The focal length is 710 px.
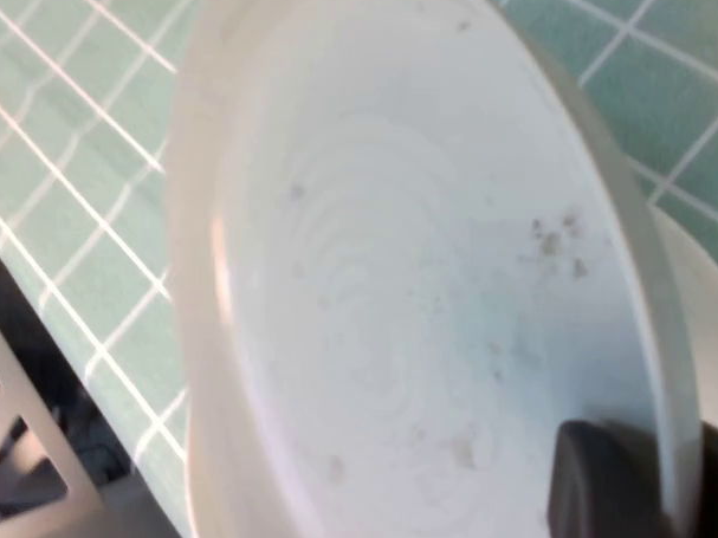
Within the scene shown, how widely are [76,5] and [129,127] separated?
0.296ft

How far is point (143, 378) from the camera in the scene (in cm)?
33.1

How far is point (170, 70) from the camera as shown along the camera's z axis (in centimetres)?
36.1

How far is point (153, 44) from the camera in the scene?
37.0cm

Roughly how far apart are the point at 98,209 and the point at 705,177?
275mm

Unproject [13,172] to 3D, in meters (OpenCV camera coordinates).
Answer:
(-0.190, -0.053, 0.393)

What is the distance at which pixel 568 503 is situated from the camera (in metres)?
0.10

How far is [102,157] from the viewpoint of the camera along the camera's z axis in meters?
0.37

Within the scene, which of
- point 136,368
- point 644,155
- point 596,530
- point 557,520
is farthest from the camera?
point 136,368

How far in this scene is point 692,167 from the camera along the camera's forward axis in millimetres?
253

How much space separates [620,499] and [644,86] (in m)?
0.21

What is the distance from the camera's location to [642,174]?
259mm

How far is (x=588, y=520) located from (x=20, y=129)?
1.296 feet

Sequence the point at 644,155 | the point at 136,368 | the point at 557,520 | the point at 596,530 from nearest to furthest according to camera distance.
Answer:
the point at 596,530
the point at 557,520
the point at 644,155
the point at 136,368

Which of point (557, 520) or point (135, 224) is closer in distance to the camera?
point (557, 520)

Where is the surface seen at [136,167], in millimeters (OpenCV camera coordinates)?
(-112, -51, 358)

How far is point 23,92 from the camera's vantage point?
1.320ft

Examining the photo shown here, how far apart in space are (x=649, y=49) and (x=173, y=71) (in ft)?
0.73

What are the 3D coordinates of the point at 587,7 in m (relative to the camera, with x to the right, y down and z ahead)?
(0.088, -0.101, 0.281)

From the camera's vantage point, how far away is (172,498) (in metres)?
0.31

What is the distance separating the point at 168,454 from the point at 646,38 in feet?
0.85

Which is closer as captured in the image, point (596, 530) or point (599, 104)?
point (596, 530)
